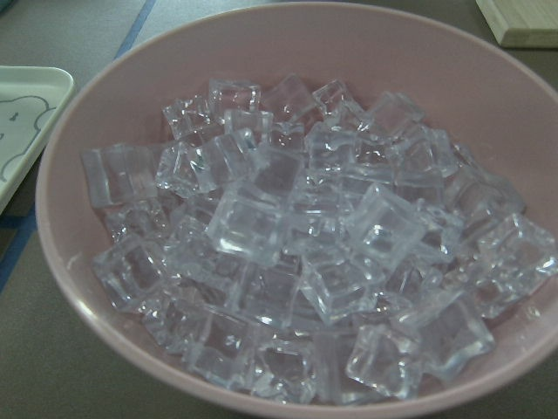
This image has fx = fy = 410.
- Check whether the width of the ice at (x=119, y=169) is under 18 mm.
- nope
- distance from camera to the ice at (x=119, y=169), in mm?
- I'd estimate 173 mm.
